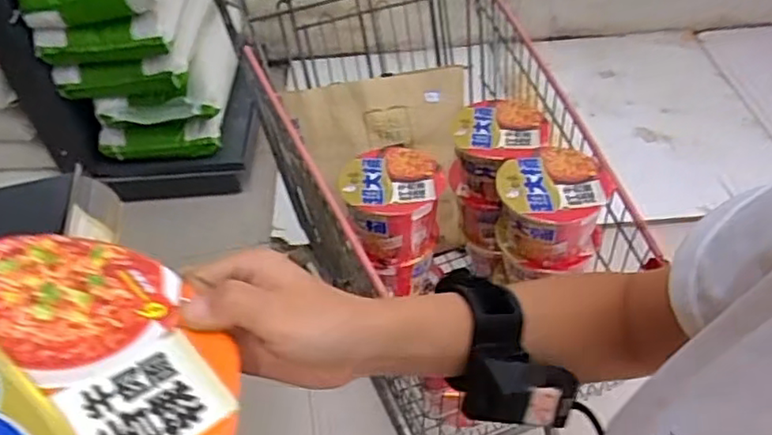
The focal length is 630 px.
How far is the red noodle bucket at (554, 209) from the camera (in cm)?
89.0
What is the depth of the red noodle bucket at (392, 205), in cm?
92.7
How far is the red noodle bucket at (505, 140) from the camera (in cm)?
97.5
